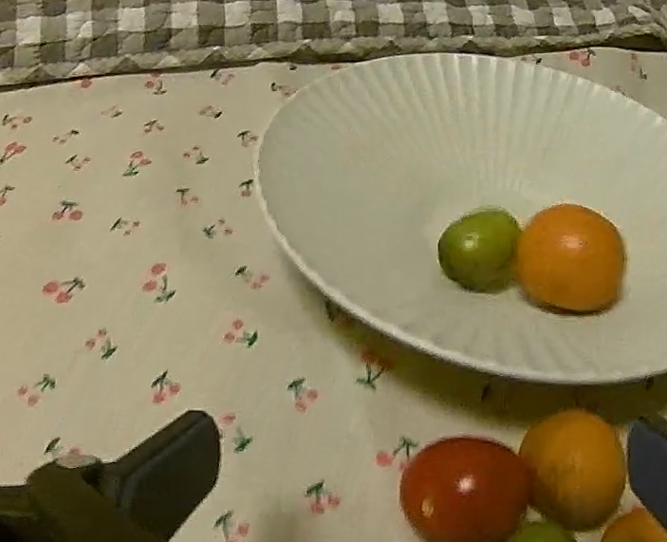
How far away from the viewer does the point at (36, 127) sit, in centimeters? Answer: In camera coordinates, the point at (36, 127) has a depth of 35.0 centimetres.
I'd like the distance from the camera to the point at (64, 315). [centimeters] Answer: The camera's distance to the point at (64, 315) comes out to 26.0 centimetres.
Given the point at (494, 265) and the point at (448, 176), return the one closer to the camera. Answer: Comparing the point at (494, 265) with the point at (448, 176), the nearer to the camera is the point at (494, 265).
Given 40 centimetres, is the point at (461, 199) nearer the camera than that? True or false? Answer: True.
